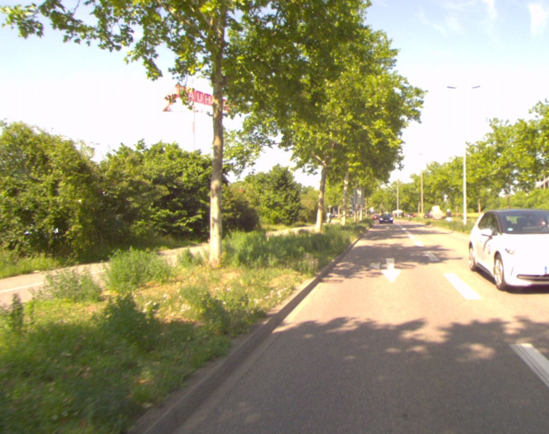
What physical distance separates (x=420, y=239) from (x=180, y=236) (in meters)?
12.2

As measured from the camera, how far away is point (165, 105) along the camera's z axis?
36.2 feet

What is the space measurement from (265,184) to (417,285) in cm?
3913

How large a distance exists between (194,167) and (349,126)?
7.64 metres

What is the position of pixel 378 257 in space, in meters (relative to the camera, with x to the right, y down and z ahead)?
(3.81, 1.46, 15.83)

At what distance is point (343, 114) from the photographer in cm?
2124

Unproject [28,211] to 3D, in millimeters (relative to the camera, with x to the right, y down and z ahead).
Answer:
(-6485, -148, 14659)

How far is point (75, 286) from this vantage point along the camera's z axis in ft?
28.1

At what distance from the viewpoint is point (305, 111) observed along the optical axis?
11645 millimetres

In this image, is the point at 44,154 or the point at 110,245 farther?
the point at 110,245

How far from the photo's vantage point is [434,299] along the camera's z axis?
25.7 feet

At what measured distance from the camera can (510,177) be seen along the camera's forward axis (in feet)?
170

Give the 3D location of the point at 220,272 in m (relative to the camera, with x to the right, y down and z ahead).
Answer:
(-1.01, 1.18, 10.23)

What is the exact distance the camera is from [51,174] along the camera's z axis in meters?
15.4

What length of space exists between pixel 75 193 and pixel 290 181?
33486 millimetres

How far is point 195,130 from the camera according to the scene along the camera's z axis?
247ft

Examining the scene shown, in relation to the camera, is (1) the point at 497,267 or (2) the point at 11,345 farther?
(1) the point at 497,267

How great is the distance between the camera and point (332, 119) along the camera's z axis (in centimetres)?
2023

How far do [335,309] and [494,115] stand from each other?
50.6 meters

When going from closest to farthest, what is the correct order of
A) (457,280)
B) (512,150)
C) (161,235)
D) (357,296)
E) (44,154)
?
(357,296) < (457,280) < (44,154) < (161,235) < (512,150)

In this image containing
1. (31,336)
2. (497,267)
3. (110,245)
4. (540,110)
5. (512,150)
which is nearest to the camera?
(31,336)

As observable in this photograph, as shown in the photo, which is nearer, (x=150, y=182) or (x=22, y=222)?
(x=22, y=222)

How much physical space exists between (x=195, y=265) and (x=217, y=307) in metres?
5.54
